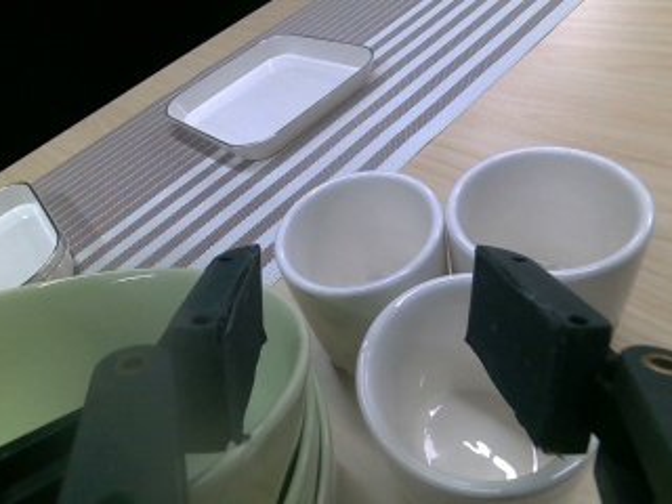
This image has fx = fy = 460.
From where the camera stands, is pixel [68, 135] or the green bowl at [9, 355] closer?
the green bowl at [9, 355]
Which is nearer to the camera, would you say: the white cup at [439, 410] or pixel [213, 198]?
the white cup at [439, 410]
Measure the white cup at [439, 410] to the green bowl at [9, 355], straight line. I need it in m.
around 0.160 metres
Give me the direct distance from pixel [101, 248] to pixel [213, 198]. I need it in m.
around 0.086 metres
How far away does pixel [101, 248] sit from the point where this was shot (m)?
around 0.318 metres
Camera distance of pixel [660, 91] (m)?
around 0.281 metres
